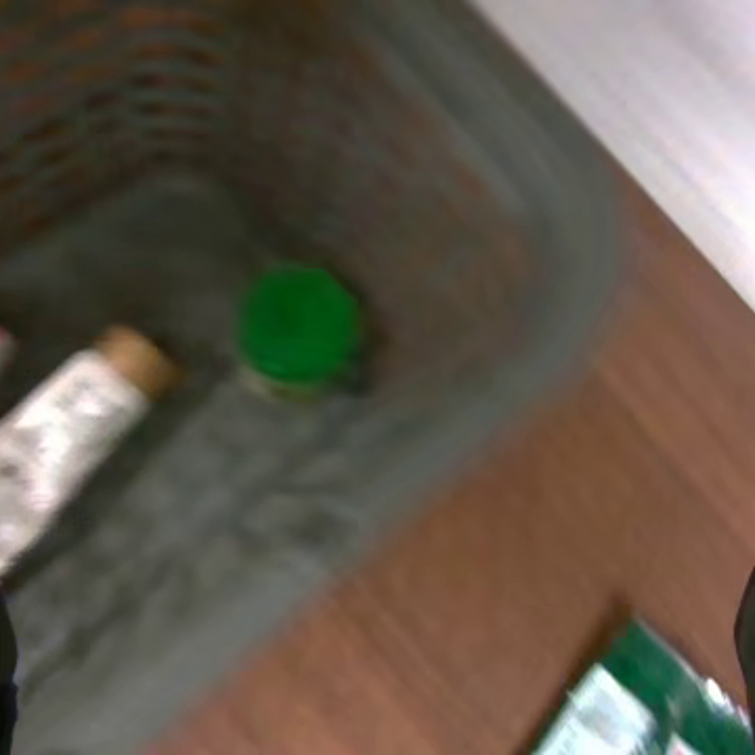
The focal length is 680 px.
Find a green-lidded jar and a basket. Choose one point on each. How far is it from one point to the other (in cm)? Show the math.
Green-lidded jar: pixel (300, 326), depth ~ 38.9 cm
Basket: pixel (57, 158), depth ~ 40.3 cm
Offset in the image plane ~ 17.8 cm
Depth offset = 40.3 - 38.9 = 1.4 cm
Distance = sqrt(offset in the image plane**2 + depth offset**2) = sqrt(17.8**2 + 1.4**2) = 17.9 cm
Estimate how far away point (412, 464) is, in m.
0.207
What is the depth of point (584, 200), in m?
0.242
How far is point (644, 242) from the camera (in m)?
0.579
